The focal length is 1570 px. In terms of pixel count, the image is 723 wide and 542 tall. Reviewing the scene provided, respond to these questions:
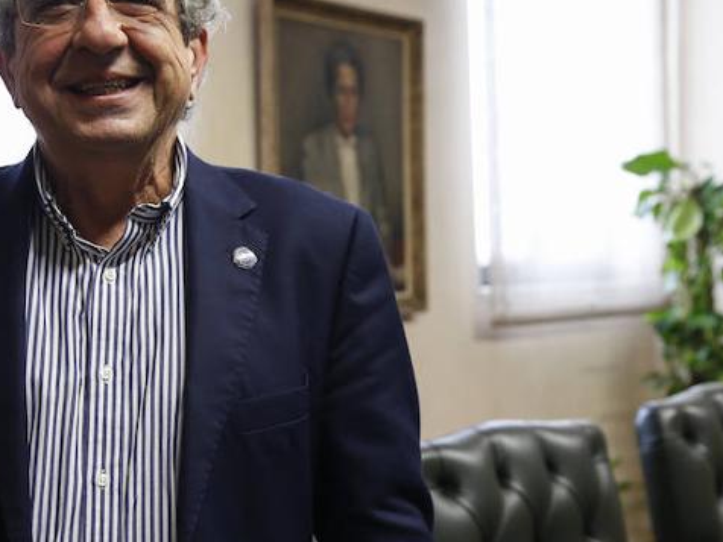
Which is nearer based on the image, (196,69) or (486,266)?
(196,69)

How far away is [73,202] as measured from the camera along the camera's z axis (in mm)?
1547

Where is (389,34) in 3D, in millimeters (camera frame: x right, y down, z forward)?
(92, -757, 5071)

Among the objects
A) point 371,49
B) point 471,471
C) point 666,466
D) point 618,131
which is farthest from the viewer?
point 618,131

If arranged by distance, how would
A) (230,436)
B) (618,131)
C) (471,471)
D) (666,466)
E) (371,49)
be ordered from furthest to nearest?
(618,131), (371,49), (666,466), (471,471), (230,436)

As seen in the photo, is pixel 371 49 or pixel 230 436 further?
pixel 371 49

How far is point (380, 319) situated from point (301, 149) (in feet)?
10.4

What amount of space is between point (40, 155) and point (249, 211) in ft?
0.70

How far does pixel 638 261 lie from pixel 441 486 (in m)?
4.16

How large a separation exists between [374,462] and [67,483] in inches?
11.4

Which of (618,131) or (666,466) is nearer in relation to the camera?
(666,466)

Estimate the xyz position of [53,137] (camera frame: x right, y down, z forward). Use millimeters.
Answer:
(-287, -124, 1494)

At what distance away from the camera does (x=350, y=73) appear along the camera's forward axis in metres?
4.88

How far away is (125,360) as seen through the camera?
147 centimetres

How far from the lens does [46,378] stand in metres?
1.47

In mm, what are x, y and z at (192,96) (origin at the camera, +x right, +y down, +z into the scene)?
(-171, -176, 1612)

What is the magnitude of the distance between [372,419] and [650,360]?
5.13m

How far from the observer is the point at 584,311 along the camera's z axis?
6022 millimetres

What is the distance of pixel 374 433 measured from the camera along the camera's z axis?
1513 millimetres

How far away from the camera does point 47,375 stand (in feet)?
4.82

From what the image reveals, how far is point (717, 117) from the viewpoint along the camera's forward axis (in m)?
6.63

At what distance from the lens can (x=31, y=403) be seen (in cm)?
146

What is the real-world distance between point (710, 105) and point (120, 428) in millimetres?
5546
